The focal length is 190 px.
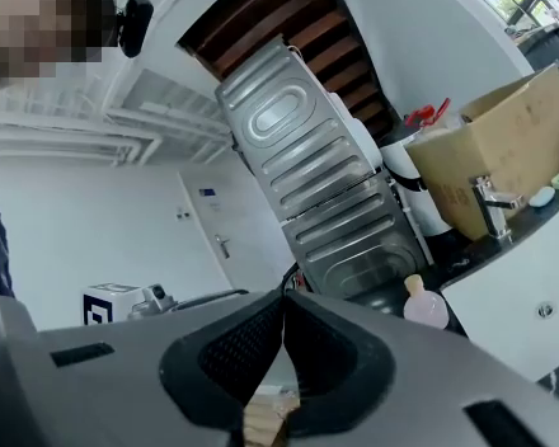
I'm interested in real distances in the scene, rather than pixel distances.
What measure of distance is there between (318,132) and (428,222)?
1032mm

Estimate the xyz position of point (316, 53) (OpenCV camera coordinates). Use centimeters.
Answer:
(34.5, -157.0, 134.6)

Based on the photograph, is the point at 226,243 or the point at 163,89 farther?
the point at 226,243

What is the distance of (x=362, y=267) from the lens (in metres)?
0.784

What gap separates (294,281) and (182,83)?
2.012m

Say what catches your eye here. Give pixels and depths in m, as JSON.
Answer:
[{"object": "metal appliance", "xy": [305, 169], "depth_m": 0.785}, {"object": "bottle", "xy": [426, 305], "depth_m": 0.279}]

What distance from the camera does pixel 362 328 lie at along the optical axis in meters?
0.072

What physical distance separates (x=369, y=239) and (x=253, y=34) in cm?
174.5

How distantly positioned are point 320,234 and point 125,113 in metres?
1.875

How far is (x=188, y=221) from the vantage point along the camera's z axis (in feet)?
7.208

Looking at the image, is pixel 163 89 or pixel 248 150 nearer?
pixel 248 150

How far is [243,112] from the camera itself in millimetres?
842

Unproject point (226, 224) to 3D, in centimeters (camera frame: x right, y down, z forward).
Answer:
(-75.1, 1.9, 270.1)

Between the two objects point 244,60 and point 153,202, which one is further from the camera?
point 153,202

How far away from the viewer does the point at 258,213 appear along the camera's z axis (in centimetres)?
343.3

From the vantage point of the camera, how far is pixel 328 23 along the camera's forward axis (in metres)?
1.058

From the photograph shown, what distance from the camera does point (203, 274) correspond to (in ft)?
6.792

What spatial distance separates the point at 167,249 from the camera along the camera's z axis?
183.7cm
